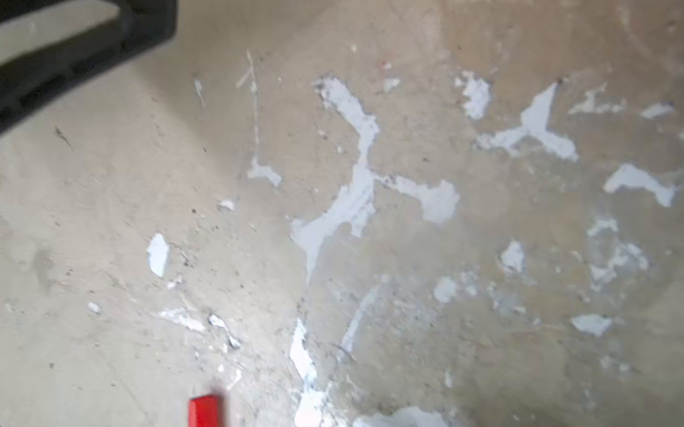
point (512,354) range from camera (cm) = 14.0
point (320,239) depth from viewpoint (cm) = 16.3
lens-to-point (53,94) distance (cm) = 10.3
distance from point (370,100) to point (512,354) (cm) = 9.4
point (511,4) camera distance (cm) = 16.1
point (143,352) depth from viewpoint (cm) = 17.5
